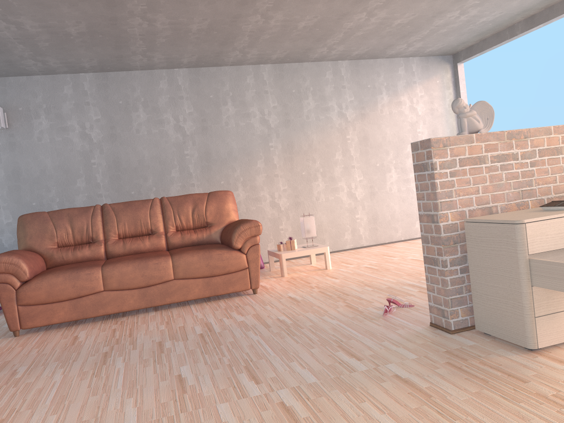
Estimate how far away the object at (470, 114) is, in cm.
276.3
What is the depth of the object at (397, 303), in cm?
331.5
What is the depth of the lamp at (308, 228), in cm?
531.7
